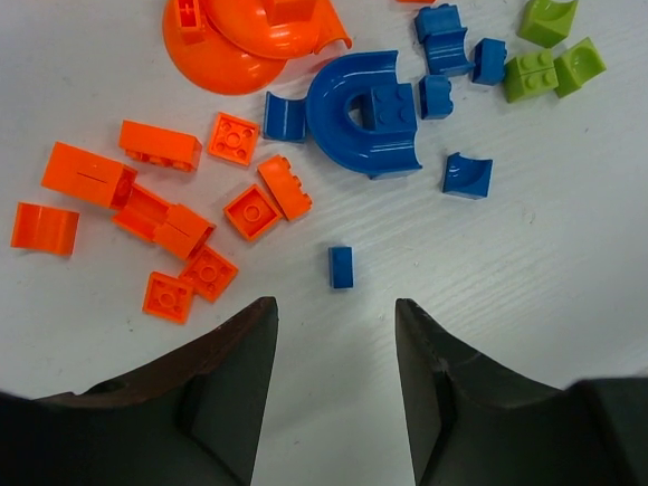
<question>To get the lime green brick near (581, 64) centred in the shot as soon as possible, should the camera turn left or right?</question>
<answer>Right.</answer>
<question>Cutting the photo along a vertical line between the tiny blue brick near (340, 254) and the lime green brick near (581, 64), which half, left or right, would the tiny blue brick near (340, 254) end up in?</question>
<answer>Left.</answer>
